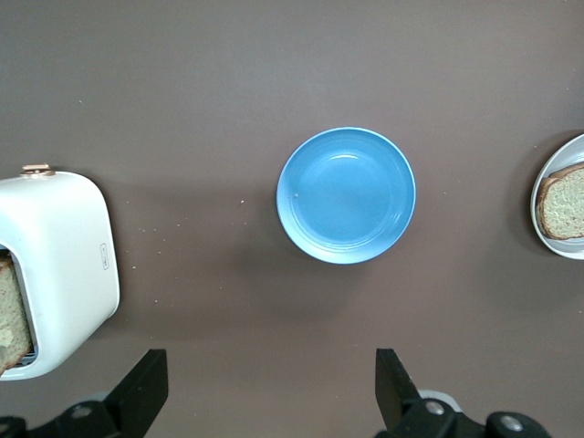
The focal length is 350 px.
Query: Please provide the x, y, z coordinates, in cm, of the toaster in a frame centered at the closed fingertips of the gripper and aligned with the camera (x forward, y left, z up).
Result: (23.0, 25.8, 5.6)
